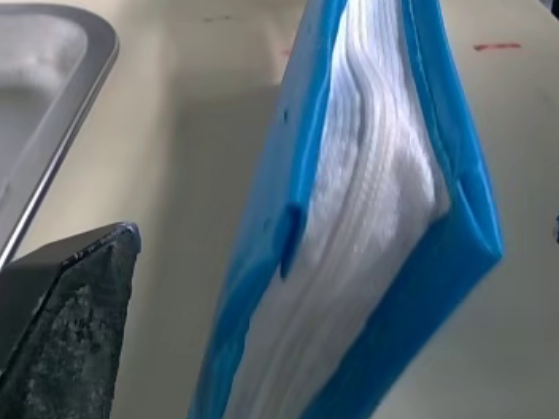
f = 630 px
the surface at 327,307 distance to camera - 3.5 inches
distance from camera to the surface at 281,13 - 11.6 inches
the surface at 423,161 depth from viewpoint - 3.6 inches
the surface at 437,229 depth from viewpoint - 3.4 inches
depth at the surface at 40,270 - 3.0 inches
